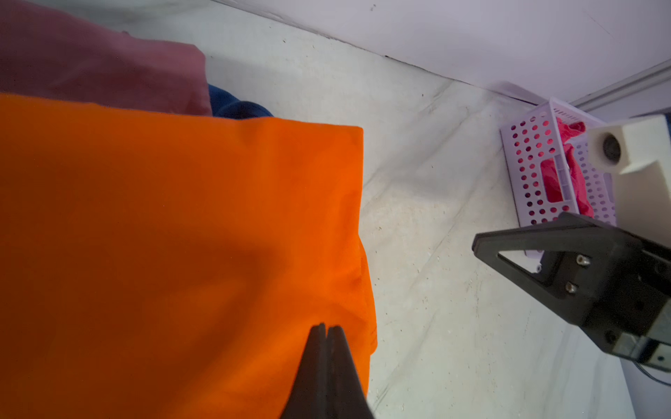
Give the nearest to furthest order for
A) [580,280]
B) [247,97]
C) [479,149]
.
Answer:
[580,280], [247,97], [479,149]

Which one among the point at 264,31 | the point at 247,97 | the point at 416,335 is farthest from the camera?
the point at 416,335

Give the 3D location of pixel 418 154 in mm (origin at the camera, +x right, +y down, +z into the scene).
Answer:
(123, -68, 331)

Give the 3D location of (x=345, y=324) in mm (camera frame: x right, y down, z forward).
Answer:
(9, 67, 143)

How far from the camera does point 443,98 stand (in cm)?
38.2

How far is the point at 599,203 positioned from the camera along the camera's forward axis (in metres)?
0.54

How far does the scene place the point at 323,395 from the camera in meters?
0.06

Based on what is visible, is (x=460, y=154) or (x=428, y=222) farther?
(x=460, y=154)

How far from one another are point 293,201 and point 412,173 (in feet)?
0.79

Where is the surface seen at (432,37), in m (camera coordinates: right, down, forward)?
(0.135, -0.209, 0.310)

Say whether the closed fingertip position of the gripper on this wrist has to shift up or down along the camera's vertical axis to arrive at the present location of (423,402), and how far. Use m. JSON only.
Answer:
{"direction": "down", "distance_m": 0.155}

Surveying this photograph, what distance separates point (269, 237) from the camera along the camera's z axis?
0.12 meters

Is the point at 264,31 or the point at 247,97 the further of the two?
the point at 264,31

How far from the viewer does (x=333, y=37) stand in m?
0.29

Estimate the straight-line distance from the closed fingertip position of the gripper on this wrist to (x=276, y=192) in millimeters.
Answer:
66

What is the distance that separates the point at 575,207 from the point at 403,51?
1.104ft

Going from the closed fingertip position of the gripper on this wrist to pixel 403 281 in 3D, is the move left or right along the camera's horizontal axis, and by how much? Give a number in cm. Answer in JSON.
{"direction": "right", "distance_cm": 8.7}

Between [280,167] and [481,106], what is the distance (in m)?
0.47

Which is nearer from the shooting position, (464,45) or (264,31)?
(264,31)

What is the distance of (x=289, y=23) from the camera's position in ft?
0.88

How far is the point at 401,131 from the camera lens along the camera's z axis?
1.058 feet

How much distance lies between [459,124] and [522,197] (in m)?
0.17

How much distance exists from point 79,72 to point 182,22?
0.13 metres

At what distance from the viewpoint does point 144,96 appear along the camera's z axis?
0.14 meters

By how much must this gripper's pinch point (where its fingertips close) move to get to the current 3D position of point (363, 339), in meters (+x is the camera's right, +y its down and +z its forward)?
(0.020, 0.027, 0.050)

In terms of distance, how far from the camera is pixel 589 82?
1.583ft

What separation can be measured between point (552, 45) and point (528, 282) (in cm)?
38.2
